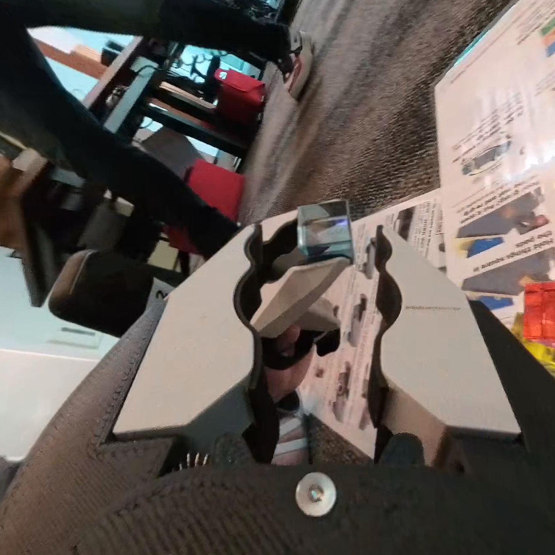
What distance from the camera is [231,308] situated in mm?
93

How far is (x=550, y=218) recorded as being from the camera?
0.216m

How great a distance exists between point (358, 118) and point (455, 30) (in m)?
0.229

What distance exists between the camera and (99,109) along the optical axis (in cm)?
150.5

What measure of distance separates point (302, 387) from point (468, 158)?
381 mm

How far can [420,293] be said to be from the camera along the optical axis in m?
0.091

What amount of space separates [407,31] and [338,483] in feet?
2.168

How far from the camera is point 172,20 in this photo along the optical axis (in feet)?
3.623

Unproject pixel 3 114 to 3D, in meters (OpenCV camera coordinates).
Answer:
(-0.806, -0.495, 1.116)

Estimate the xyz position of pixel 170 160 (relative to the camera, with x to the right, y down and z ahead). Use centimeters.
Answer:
(-71.6, -82.1, 244.4)

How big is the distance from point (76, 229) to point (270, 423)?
1.578m

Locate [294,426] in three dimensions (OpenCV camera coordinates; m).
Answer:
(0.026, 0.184, 0.435)

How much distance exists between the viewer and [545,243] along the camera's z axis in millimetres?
216

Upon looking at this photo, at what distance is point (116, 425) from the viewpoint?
7.0 centimetres

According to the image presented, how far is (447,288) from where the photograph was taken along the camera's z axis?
0.301ft

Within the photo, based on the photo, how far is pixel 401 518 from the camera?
0.048 metres
